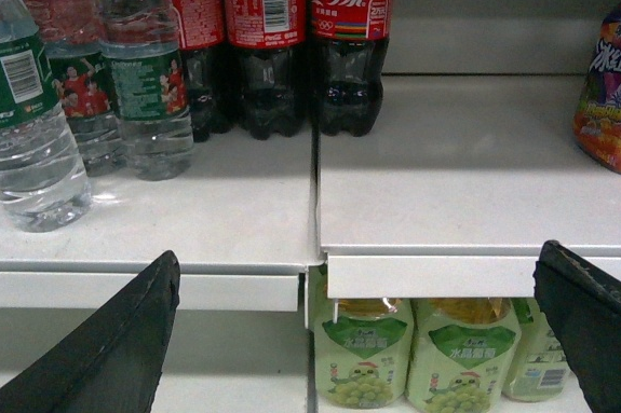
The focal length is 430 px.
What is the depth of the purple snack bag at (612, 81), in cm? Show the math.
True span ≈ 14.2 cm
Edges: (612, 11), (612, 170)
Span in pixels = 170 − 11 = 159 px
Distance from the camera = focal length × true span ÷ span in pixels = 430 × 14.2 ÷ 159 = 38.4 cm
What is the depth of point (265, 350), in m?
0.535
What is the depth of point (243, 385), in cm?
49.5
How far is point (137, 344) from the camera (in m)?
0.078
